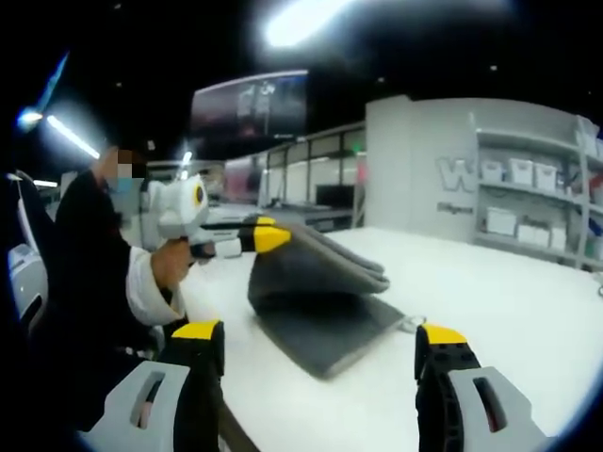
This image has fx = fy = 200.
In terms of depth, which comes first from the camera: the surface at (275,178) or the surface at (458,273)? The surface at (458,273).
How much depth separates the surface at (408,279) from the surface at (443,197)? 180.6cm.
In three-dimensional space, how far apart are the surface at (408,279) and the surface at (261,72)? 100.2cm.
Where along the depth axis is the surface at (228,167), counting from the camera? 91.6cm.
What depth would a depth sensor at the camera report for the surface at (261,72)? 66.1cm.
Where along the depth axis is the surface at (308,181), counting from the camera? 464.3cm.
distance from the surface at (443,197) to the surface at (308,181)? 312.3cm.
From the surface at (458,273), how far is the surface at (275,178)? 552.0cm.
